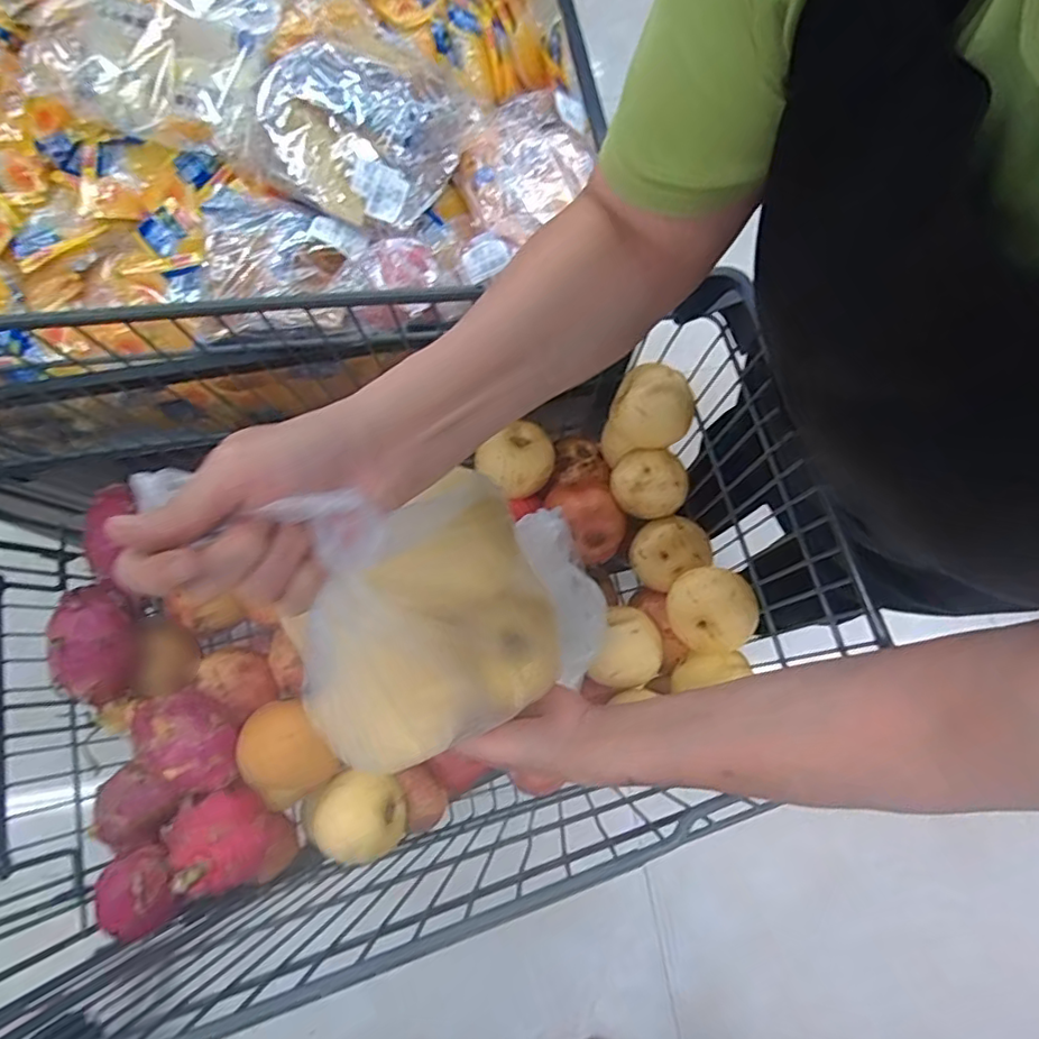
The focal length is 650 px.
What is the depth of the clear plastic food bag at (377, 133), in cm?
58.9
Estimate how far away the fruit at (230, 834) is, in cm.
65.9
